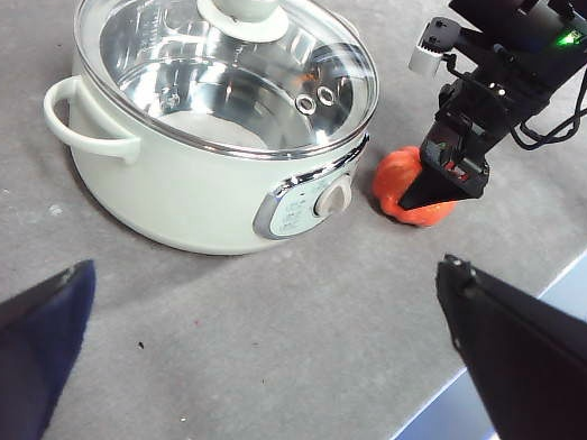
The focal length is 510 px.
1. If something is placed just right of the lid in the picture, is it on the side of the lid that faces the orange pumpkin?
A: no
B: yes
B
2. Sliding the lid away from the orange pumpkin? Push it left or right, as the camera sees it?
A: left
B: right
A
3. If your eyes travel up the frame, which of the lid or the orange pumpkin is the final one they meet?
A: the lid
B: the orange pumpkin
A
